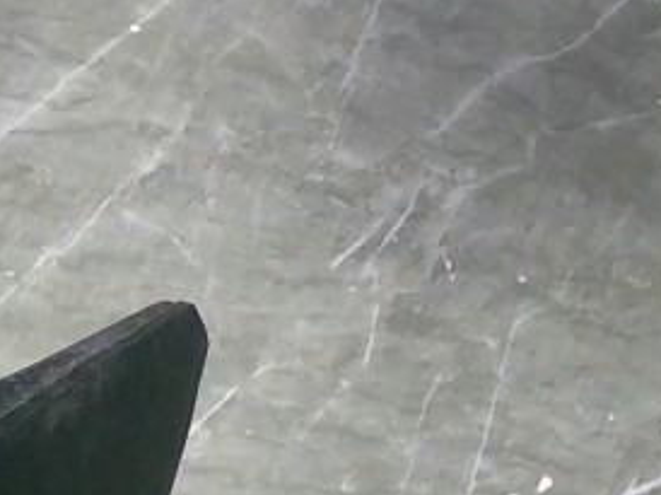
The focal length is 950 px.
1. From the viewpoint of this shot, is the spot at [124, 281] under 40 centimetres away?
yes
2. How far does the spot at [430, 440] sit from the spot at [124, 281]? A rough figure will do.
approx. 11 centimetres
3. Determine the distance from the spot at [112, 25] to the spot at [235, 138]. A rough figure will do.
approx. 5 centimetres
4. Estimate depth: the spot at [92, 22]. A rough figure will do.
approx. 31 centimetres
5. Compute the depth of the spot at [531, 481] in camera coordinates. A rough figure will do.
approx. 32 centimetres
6. Could you estimate how far the spot at [430, 440] is from the camera? A rough figure will do.
approx. 32 centimetres
